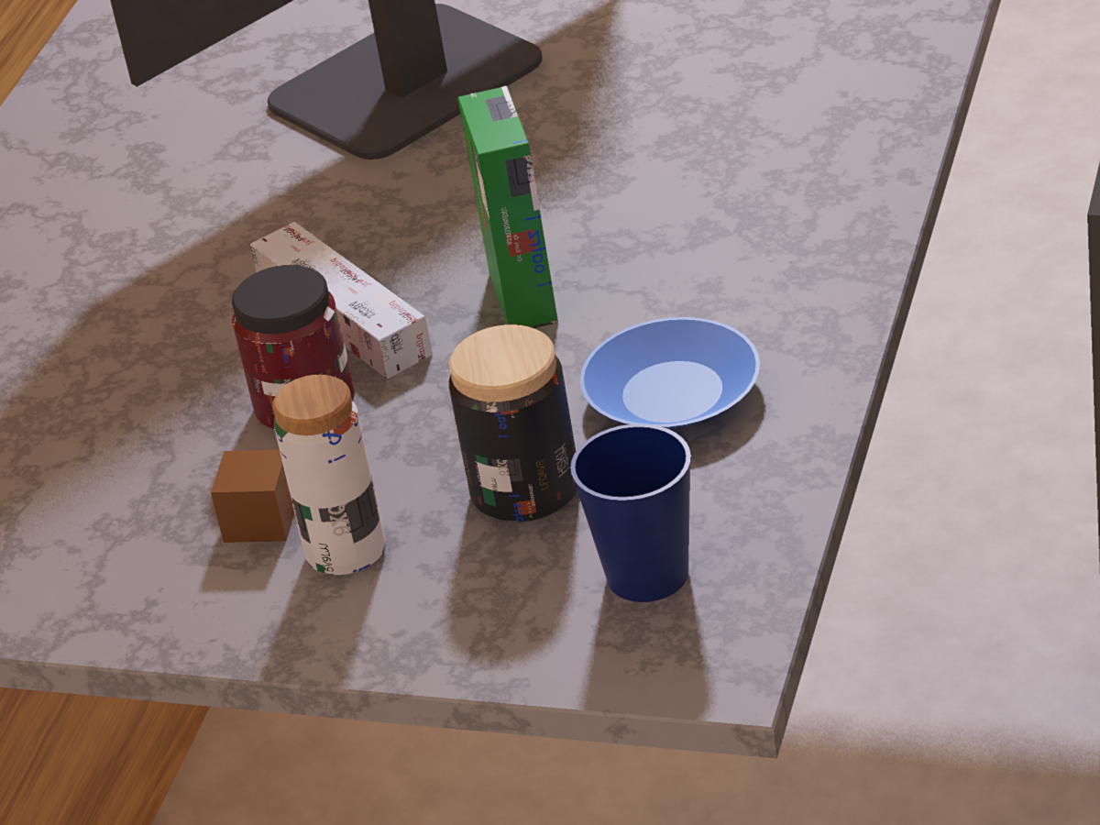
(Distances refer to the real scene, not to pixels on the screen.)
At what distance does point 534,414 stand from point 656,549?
145mm

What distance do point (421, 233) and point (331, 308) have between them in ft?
0.846

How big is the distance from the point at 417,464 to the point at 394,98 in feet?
1.748

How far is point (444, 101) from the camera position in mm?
2805

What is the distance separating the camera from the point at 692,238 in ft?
8.516

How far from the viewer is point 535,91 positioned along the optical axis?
281.7 centimetres

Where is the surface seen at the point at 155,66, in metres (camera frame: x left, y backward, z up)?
(0.338, -2.644, 0.296)

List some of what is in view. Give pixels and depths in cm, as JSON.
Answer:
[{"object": "cube", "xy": [252, 497], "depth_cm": 232.5}, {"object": "plate", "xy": [669, 372], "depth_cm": 244.5}]

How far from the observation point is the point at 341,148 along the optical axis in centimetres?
277.9

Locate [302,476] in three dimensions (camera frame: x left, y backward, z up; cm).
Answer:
(18.0, -224.6, -4.6)

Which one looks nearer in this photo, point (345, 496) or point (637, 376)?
point (345, 496)

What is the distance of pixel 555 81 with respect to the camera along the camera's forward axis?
9.272 feet

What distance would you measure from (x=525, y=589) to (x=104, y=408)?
44.8 centimetres

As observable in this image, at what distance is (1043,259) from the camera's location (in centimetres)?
396.6

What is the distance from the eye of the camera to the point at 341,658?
2.233 metres

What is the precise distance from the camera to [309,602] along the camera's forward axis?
228.7 cm

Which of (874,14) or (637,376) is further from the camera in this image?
(874,14)

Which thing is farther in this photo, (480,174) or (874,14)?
(874,14)
